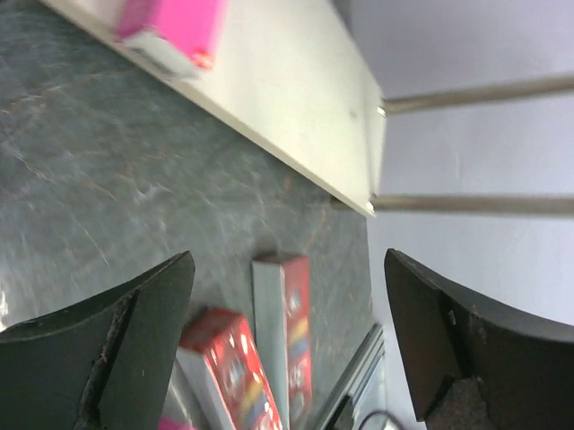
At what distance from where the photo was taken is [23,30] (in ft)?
0.669

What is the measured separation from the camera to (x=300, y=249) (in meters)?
0.483

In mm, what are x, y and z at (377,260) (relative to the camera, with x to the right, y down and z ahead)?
(177, 92, 735)

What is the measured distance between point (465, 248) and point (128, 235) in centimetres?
60.1

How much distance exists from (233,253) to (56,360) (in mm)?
305

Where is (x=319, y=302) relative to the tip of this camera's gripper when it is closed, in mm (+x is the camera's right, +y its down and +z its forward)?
(44, 114, 390)

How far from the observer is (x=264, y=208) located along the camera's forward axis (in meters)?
0.410

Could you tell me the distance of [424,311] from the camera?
0.342ft

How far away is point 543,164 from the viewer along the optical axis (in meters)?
0.562

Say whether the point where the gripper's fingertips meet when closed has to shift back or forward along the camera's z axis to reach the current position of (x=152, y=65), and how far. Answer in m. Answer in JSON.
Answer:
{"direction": "forward", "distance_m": 0.055}

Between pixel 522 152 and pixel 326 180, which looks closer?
pixel 326 180

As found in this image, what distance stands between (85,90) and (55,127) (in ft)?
0.113

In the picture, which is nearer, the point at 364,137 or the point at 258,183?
the point at 258,183

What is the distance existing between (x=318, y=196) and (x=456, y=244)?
317 mm

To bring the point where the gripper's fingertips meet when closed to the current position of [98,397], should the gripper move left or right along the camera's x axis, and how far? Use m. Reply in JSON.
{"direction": "left", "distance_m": 0.041}

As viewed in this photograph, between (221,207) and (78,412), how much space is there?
0.285 meters

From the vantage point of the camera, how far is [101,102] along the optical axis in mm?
244

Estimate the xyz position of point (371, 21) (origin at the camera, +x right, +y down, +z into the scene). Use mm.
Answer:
(143, -349, 626)

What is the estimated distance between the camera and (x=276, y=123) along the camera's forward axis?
31.4cm

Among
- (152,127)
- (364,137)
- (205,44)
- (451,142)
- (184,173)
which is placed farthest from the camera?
(451,142)

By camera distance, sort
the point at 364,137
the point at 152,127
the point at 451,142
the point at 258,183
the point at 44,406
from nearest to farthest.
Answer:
the point at 44,406, the point at 152,127, the point at 258,183, the point at 364,137, the point at 451,142

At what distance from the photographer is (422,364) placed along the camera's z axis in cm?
10.7

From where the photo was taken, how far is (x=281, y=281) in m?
0.371

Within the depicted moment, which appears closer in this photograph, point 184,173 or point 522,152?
point 184,173

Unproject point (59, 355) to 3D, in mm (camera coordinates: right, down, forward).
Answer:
(-43, 26, 64)

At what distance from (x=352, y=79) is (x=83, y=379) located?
45.8cm

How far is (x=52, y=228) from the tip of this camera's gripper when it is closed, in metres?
0.166
